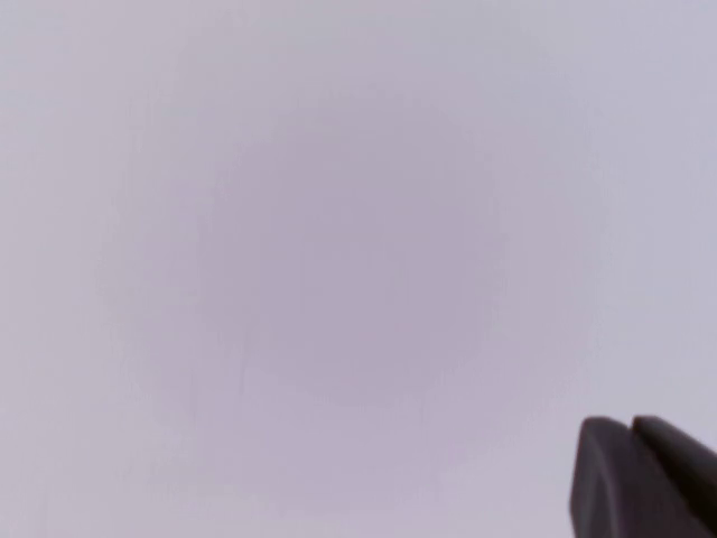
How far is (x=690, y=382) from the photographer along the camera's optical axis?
54.8 cm

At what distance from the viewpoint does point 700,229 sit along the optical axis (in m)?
0.536

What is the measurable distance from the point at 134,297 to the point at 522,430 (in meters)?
0.341

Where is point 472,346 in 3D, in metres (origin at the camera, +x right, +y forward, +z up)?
(0.095, 0.558, -0.052)

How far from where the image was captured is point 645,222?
538 millimetres

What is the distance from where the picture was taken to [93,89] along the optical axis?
21.81 inches

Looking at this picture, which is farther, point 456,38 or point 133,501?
point 133,501

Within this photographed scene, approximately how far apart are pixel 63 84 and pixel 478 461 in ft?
1.503

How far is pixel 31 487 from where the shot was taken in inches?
23.30

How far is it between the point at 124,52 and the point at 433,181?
0.267m

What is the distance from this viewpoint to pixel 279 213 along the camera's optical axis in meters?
0.558

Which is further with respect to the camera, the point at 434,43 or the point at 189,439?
the point at 189,439

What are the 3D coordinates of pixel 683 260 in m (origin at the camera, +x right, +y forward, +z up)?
(0.258, 0.540, 0.018)

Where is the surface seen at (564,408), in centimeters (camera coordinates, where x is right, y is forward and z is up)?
(16.9, 55.6, -10.2)

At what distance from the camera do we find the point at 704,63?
1.700 feet

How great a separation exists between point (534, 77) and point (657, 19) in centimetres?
9.8

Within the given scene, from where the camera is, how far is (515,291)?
21.69 inches

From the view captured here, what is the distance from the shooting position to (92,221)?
56.9cm

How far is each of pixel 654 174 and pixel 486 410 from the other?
0.229 m

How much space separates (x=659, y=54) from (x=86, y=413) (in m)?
0.544

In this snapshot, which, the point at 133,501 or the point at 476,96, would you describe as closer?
the point at 476,96
